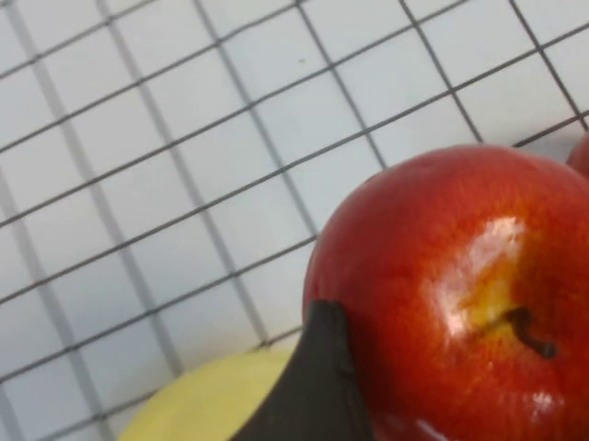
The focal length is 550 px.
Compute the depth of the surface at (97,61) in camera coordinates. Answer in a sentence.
The surface at (97,61) has a depth from the camera of 31.0 cm.
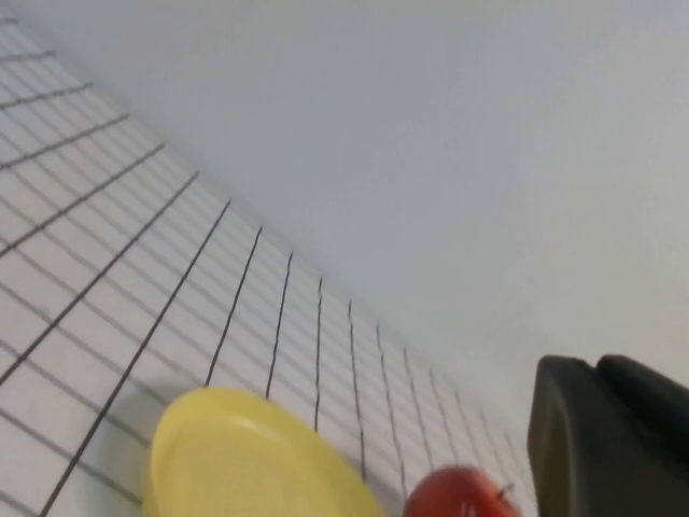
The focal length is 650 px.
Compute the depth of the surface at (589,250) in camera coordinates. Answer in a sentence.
The surface at (589,250) has a depth from the camera of 79.4 cm.
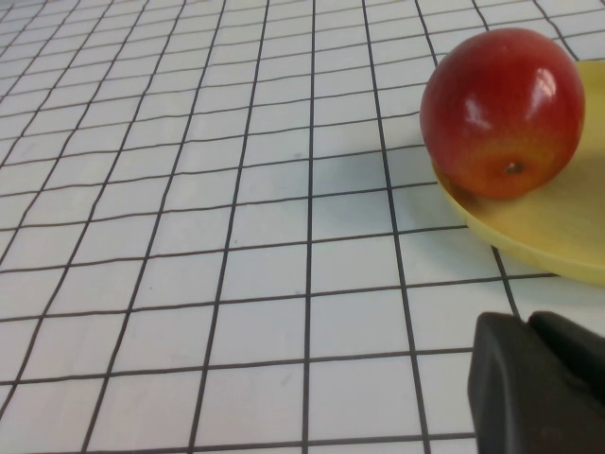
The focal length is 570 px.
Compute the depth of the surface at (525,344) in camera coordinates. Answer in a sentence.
The surface at (525,344) has a depth from the camera of 9.6 cm.
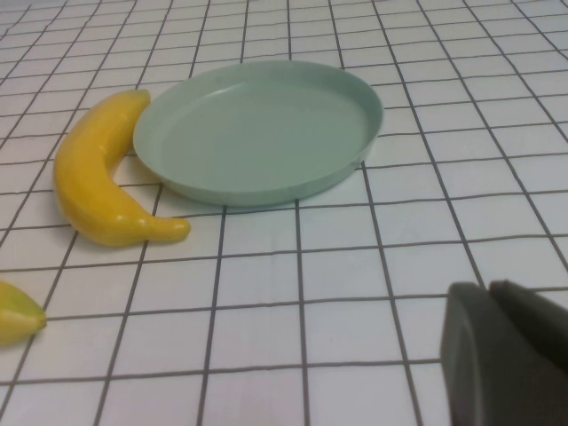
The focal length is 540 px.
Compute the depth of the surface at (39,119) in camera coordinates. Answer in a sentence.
The surface at (39,119) has a depth from the camera of 50.0 cm.
